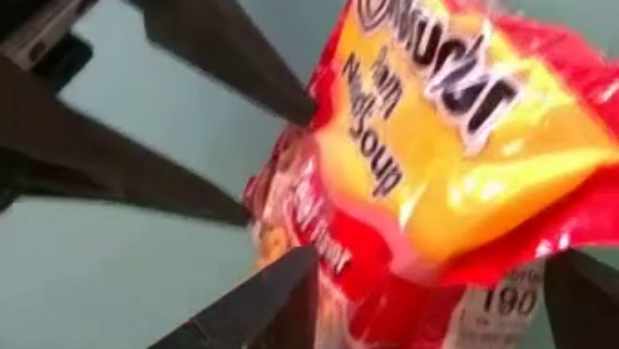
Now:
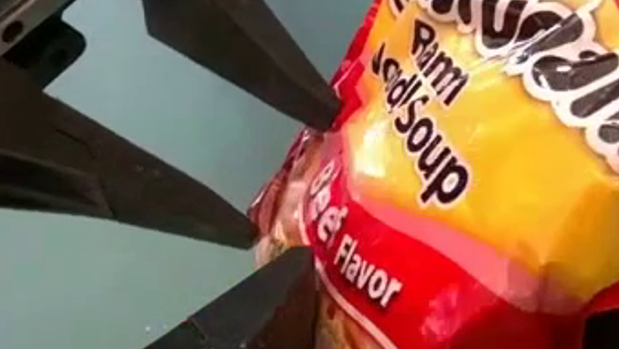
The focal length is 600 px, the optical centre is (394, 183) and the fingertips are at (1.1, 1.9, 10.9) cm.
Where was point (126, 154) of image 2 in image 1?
[140, 154]
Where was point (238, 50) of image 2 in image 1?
[227, 56]
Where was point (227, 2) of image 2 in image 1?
[216, 16]
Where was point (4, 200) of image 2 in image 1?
[35, 190]
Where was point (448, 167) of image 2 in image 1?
[390, 169]
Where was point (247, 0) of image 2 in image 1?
[233, 16]
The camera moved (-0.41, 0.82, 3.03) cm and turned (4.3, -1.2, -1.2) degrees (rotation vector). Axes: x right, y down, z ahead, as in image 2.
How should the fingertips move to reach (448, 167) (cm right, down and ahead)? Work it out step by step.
In image 1: (390, 169)
Lens distortion: small
Corrected for the turn = (390, 169) rotated by (-4.3, 1.2, 1.2) degrees = (402, 214)
Shift in y = 214 - 167 = 47 px
Pixels from centre = 214 - 183 = 31 px
Depth = (focal length * move down - pixels from centre * move ahead) / shift = (600 * 0.82 - 31 * 3.03) / 47 = (492 - 93.93) / 47 = 398.07 / 47 = 8.5 cm
Right of the camera = (x - centre x) * depth / focal length = (448 - 394) * 8.5 / 600 = 0.8 cm
Down from the camera = (y - centre y) * depth / focal length = (167 - 183) * 8.5 / 600 = -0.2 cm
Offset = (right, down, depth) - fingertips = (0.8, -0.2, 8.5) - (1.1, 1.9, 10.9) = (-0.3, -2.1, -2.4) cm
If I closed now, would that point be between the fingertips? no
